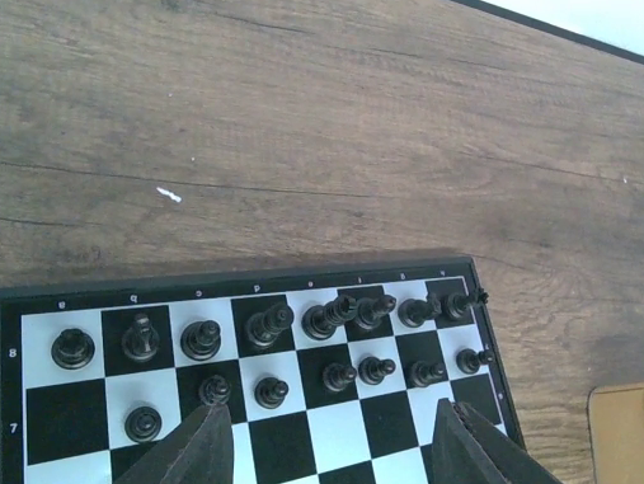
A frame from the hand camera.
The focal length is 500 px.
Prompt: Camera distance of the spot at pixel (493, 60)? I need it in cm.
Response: 46.1

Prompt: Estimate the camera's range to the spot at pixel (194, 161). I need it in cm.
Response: 30.5

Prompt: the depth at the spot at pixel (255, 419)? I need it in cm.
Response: 24.7

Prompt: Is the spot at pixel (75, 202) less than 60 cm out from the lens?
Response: yes

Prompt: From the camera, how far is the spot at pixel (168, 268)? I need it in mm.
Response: 275

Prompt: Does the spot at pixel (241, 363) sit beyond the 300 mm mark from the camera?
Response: no

